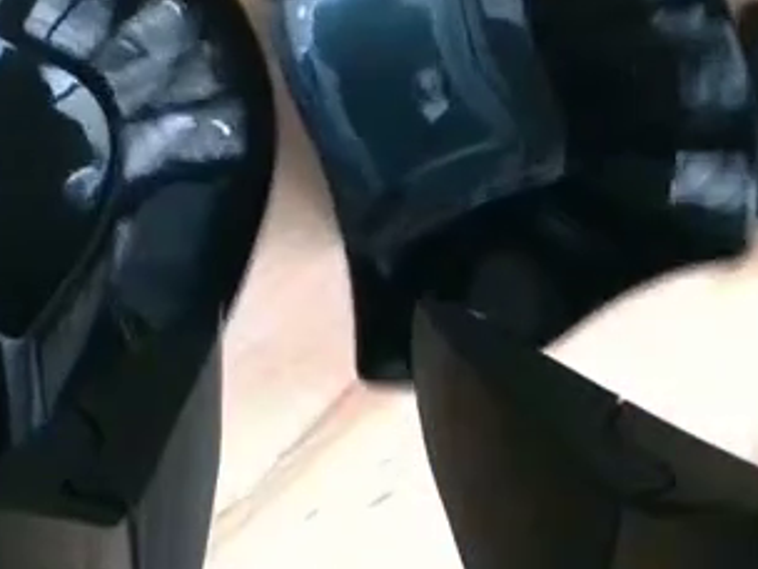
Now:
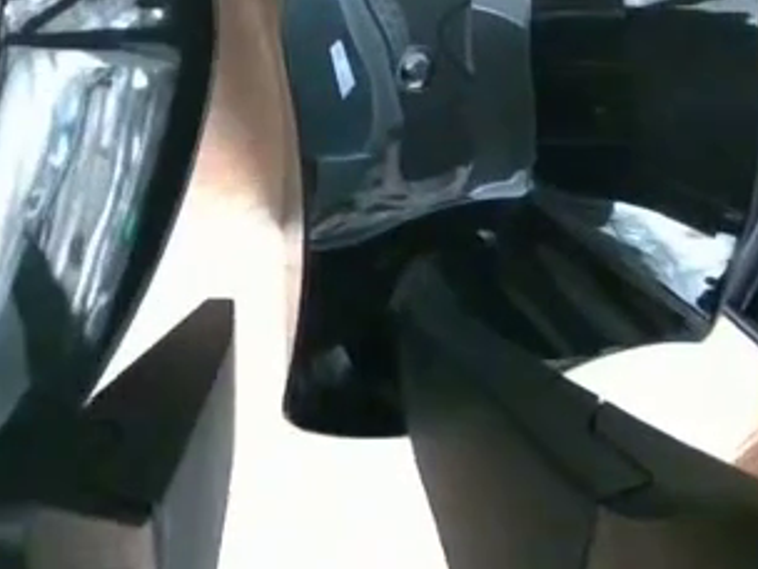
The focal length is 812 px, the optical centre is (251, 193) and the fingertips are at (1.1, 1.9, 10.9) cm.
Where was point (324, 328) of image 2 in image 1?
[375, 302]
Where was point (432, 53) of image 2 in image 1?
[443, 67]
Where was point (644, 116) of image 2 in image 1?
[648, 78]
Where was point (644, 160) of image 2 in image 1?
[658, 117]
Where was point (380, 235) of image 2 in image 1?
[420, 230]
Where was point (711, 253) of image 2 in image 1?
[734, 184]
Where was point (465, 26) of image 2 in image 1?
[464, 38]
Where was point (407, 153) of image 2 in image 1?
[437, 156]
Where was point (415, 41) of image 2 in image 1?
[424, 61]
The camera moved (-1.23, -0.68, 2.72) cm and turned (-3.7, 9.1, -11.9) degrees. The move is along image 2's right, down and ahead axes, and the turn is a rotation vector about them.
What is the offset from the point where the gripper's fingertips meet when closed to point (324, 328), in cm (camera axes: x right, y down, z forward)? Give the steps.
Match in image 1: (375, 302)
Lens distortion: small
Corrected for the turn = (375, 302) rotated by (3.7, -9.1, 11.9) degrees = (226, 258)
Shift in x = 226 - 324 = -98 px
Pixels from centre = 226 - 251 = -25 px
Depth = (focal length * move right - pixels from centre * move ahead) / shift = (812 * (-1.23) - (-25) * 2.72) / (-98) = (-998.76 - (-68)) / (-98) = -930.76 / (-98) = 9.5 cm
Right of the camera = (x - centre x) * depth / focal length = (324 - 251) * 9.5 / 812 = 0.9 cm
Down from the camera = (y - centre y) * depth / focal length = (328 - 193) * 9.5 / 812 = 1.6 cm
From the fingertips = (right, down, depth) - fingertips = (0.9, 1.6, 9.5) - (1.1, 1.9, 10.9) = (-0.2, -0.3, -1.4) cm
Between the fingers? yes
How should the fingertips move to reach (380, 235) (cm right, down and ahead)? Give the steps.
Match in image 1: (420, 230)
Lens distortion: small
Corrected for the turn = (420, 230) rotated by (3.7, -9.1, 11.9) degrees = (284, 198)
Shift in x = 284 - 380 = -96 px
Pixels from centre = 284 - 251 = 33 px
Depth = (focal length * move right - pixels from centre * move ahead) / shift = (812 * (-1.23) - 33 * 2.72) / (-96) = (-998.76 - 89.76) / (-96) = -1088.52 / (-96) = 11.3 cm
Right of the camera = (x - centre x) * depth / focal length = (380 - 251) * 11.3 / 812 = 1.8 cm
Down from the camera = (y - centre y) * depth / focal length = (235 - 193) * 11.3 / 812 = 0.6 cm
From the fingertips = (right, down, depth) - fingertips = (1.8, 0.6, 11.3) - (1.1, 1.9, 10.9) = (0.7, -1.3, 0.4) cm
Between the fingers? maybe
